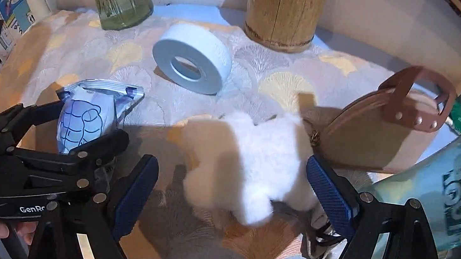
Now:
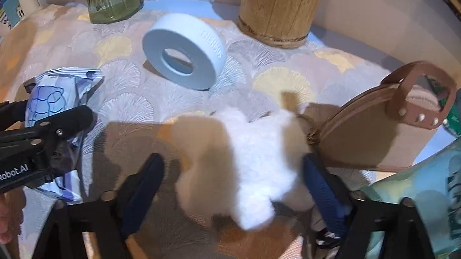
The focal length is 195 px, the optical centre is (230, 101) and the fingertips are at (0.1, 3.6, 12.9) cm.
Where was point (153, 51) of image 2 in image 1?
[163, 58]
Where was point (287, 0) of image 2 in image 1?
[290, 6]
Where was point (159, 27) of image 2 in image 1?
[168, 37]
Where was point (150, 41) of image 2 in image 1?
[160, 50]
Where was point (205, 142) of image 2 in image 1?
[212, 144]
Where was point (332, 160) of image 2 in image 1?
[333, 162]
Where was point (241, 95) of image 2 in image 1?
[247, 99]
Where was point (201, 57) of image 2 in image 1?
[208, 65]
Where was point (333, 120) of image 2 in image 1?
[333, 123]
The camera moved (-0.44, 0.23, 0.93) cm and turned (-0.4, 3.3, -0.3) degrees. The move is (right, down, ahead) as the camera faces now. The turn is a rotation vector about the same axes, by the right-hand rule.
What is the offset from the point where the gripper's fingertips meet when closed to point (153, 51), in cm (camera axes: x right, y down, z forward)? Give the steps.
In image 1: (163, 58)
Lens distortion: small
With the camera's turn undone = (163, 58) rotated by (0.4, -3.3, 0.3) degrees = (150, 55)
Disparity in y = 55 - 51 = 4 px, too small to triangulate
Estimated depth: about 14.0 cm
Right of the camera: about -6.0 cm
Down from the camera: about -3.9 cm
From the fingertips = (right, down, depth) - fingertips = (-6.0, -3.9, 14.0) - (0.1, 3.6, 12.9) = (-6.1, -7.5, 1.1) cm
If I closed now, would that point be between the fingertips? no
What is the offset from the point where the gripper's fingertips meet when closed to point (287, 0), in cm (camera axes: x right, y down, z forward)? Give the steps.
In image 1: (290, 6)
Lens distortion: too large to triangulate
Estimated depth: about 16.0 cm
Right of the camera: about 5.4 cm
Down from the camera: about -9.6 cm
From the fingertips = (right, down, depth) - fingertips = (5.4, -9.6, 16.0) - (0.1, 3.6, 12.9) = (5.3, -13.2, 3.1) cm
If I closed now, would that point be between the fingertips? no
